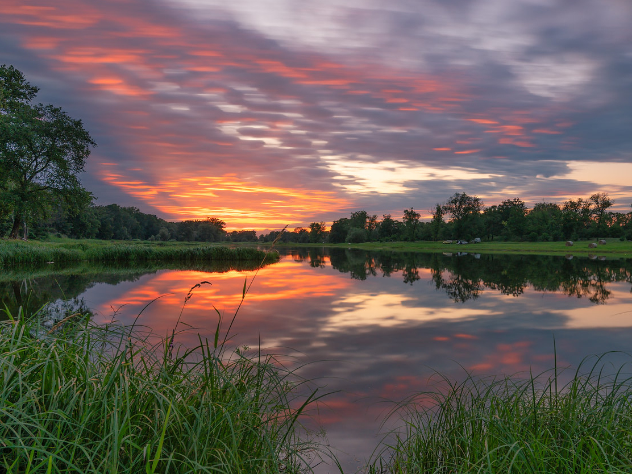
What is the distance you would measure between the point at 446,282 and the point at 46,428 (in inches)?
923

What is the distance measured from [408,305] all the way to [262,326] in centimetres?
628

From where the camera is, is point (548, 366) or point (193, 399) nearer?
point (193, 399)

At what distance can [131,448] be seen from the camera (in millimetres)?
2632

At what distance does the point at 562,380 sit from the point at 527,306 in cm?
870

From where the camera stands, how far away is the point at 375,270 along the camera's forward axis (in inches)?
1389

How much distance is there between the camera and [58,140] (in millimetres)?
48770

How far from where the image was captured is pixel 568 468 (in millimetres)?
2925

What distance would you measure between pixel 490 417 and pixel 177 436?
281cm

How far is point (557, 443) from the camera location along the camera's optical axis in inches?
133

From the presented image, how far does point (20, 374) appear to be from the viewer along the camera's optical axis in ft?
9.51

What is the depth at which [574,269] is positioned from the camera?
3136 cm

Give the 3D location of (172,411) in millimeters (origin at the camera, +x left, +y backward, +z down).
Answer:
(948, -3074, 1193)

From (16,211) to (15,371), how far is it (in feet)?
158

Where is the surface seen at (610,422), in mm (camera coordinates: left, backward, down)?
(-2613, -3514, 1641)

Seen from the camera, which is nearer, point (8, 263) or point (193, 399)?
point (193, 399)

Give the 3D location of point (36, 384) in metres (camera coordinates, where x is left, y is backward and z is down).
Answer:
(1.82, -3.10, 0.98)

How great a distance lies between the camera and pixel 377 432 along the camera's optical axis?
18.2ft

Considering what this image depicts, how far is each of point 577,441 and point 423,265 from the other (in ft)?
126

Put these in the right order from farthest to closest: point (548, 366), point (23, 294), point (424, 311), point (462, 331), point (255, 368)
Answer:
point (23, 294)
point (424, 311)
point (462, 331)
point (548, 366)
point (255, 368)

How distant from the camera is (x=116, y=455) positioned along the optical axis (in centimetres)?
219

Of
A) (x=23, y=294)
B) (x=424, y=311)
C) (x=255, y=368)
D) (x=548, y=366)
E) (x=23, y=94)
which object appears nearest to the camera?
(x=255, y=368)

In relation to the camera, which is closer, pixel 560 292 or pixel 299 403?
pixel 299 403
